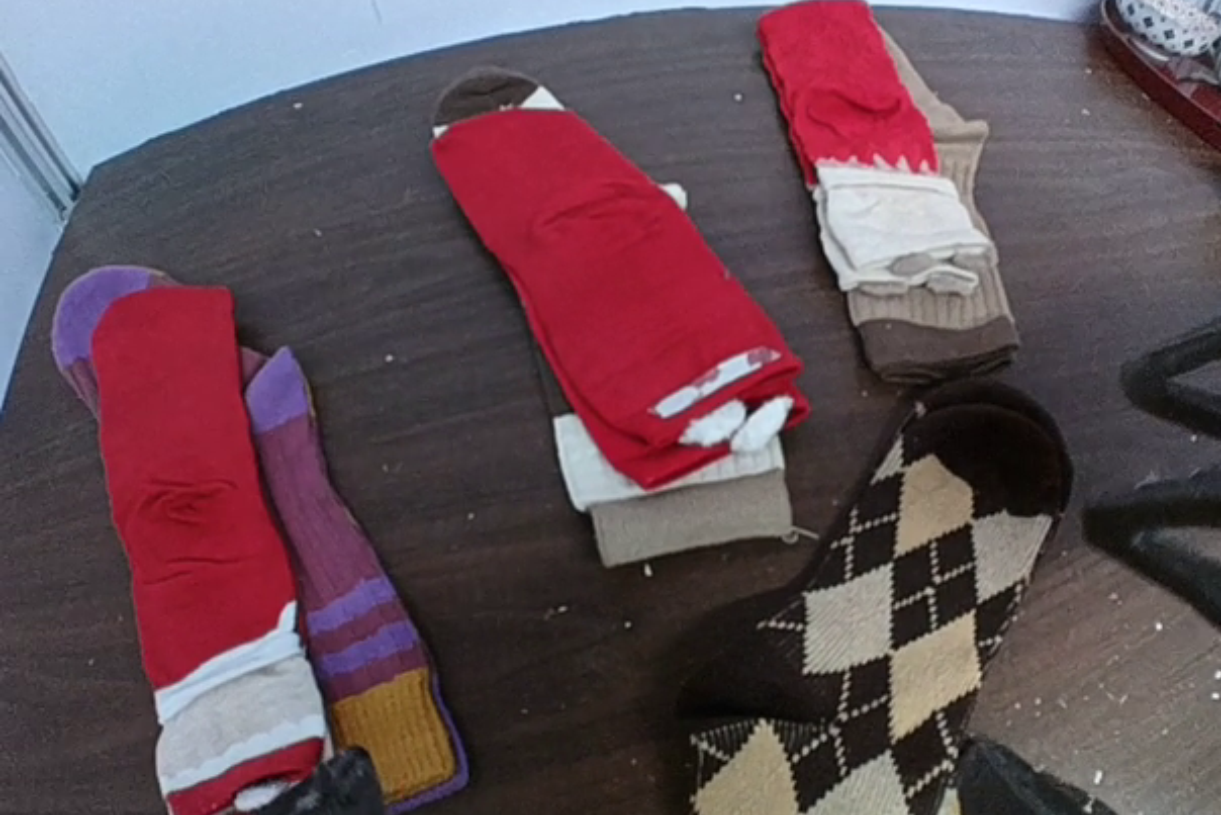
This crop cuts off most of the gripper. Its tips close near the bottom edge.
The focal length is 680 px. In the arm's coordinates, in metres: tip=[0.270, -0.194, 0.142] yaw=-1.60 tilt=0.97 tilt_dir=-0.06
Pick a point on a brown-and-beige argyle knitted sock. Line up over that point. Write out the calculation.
Brown-and-beige argyle knitted sock: pixel (841, 698)
Going straight down, the gripper lands at: (659, 802)
Gap right in the image ≈ 0.059 m
Gap up in the image ≈ 0.033 m
Image right, in the arm's axes = (cos(yaw), sin(yaw)) = (cos(-1.60), sin(-1.60)) = (-0.029, -1.000)
Image up, in the arm's axes = (-sin(yaw), cos(yaw)) = (1.000, -0.029)
Move = gap right × image right + gap up × image up = 0.059 × (-0.029, -1.000) + 0.033 × (1.000, -0.029) = (0.031, -0.060) m
New position = tip + move = (0.270, -0.194) + (0.031, -0.060) = (0.301, -0.254) m
Length of the move = √(0.031² + (-0.060)²) = 0.068 m
Lined up before moving (within 0.02 m)? 0.068 ≥ 0.02, so no
